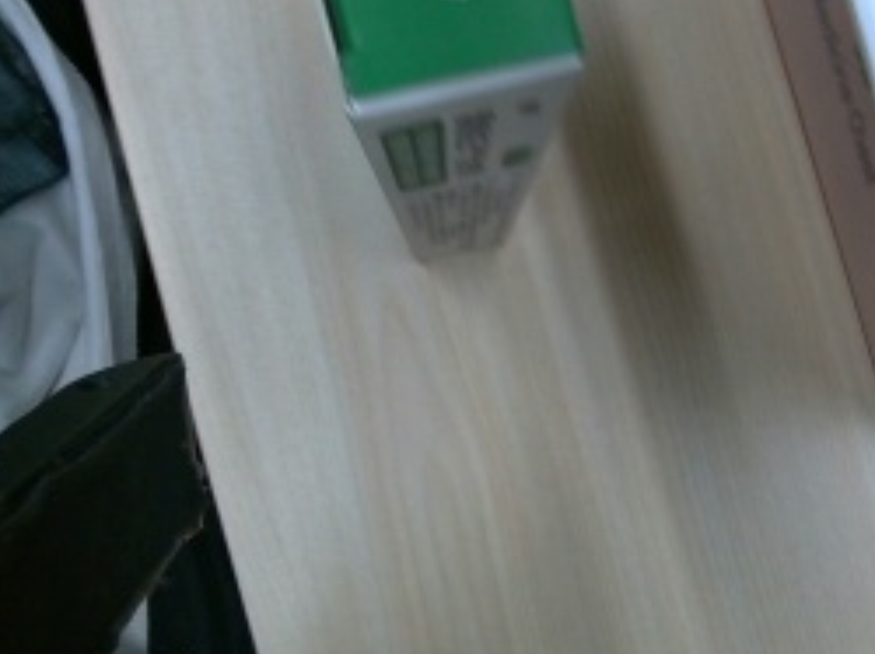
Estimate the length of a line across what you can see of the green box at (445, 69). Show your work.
Actual size ≈ 2.7 cm
Edge pixels: (345, 94), (579, 37)
Apparent size = √((579 - 345)² + (94 - 37)²) = 241 px
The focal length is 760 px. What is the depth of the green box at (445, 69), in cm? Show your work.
Distance from the camera = focal length × actual size / apparent size = 760 × 2.7 / 241 = 8.5 cm
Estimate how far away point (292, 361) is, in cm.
22.4
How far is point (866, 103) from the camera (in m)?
0.187
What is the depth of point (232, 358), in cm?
22.3
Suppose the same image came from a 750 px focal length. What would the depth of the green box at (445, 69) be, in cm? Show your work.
Distance from the camera = focal length × actual size / apparent size = 750 × 2.7 / 241 = 8.4 cm
